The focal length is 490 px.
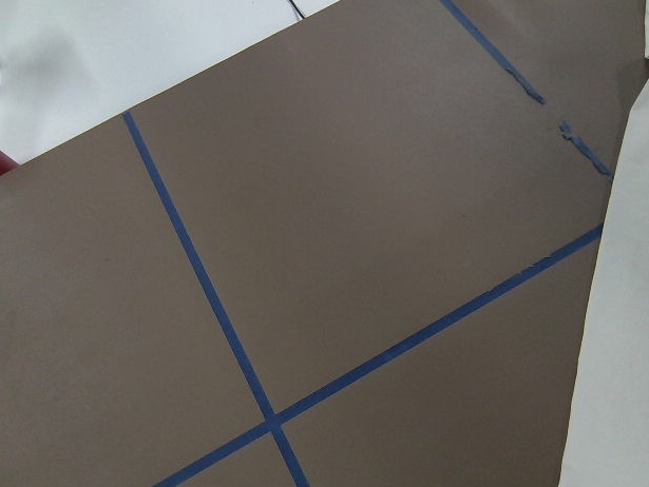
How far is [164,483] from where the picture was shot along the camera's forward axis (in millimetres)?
428

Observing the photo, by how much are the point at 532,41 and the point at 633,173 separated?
18.9cm

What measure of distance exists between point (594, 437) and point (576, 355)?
6.8 cm

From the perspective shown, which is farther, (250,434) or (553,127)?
(553,127)

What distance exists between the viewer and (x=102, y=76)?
73.5 cm

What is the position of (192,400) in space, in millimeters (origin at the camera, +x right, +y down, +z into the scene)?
(-122, 146, 453)

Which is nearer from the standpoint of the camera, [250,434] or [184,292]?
[250,434]

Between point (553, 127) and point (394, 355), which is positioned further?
point (553, 127)

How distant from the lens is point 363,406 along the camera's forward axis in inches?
17.14

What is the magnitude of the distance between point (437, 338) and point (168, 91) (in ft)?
1.386

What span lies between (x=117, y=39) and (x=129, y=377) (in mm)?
552

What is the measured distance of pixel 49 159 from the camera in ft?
1.877

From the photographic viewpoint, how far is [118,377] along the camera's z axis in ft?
1.536

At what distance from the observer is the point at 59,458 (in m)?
0.447

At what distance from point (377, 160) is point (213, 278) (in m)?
0.211

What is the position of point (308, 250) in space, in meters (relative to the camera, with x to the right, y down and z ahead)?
(-0.016, 0.007, 0.496)

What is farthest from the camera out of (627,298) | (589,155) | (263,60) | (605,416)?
(263,60)

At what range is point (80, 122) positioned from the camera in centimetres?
70.7

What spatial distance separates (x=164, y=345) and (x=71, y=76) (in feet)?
1.635

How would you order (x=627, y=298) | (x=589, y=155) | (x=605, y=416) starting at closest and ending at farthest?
(x=605, y=416), (x=627, y=298), (x=589, y=155)

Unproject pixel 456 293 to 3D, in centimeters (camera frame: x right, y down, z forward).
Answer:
(12.4, 4.7, 46.3)

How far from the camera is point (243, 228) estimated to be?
513 millimetres

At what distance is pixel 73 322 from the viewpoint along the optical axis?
49.5 centimetres
